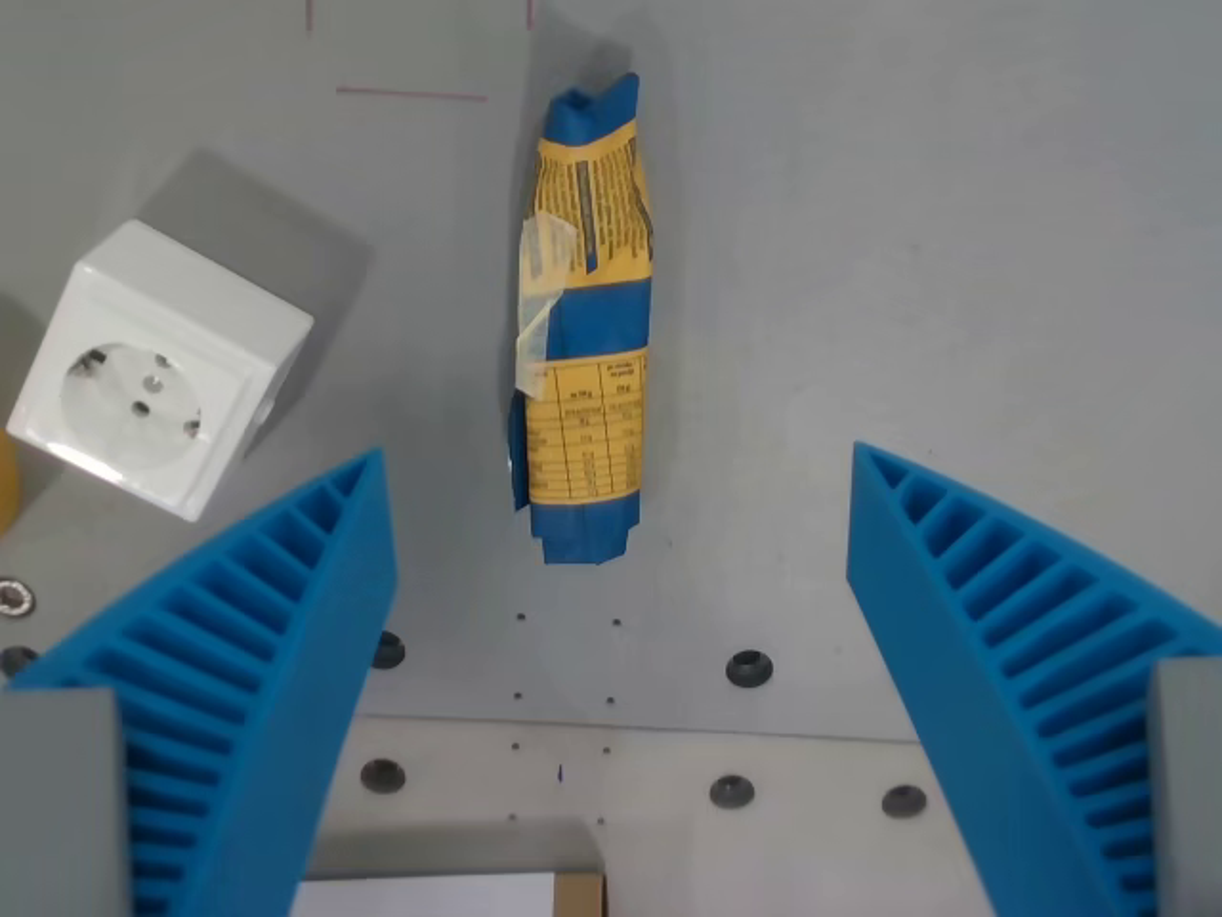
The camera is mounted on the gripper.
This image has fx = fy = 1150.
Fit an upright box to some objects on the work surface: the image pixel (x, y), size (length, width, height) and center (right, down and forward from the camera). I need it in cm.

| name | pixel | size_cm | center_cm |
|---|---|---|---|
| white power socket | [157, 365] | [6.6, 6.4, 5.0] | [-13.8, -2.7, 36.4] |
| blue yellow snack wrapper | [577, 413] | [15.1, 4.2, 3.3] | [-0.8, -4.1, 36.8] |

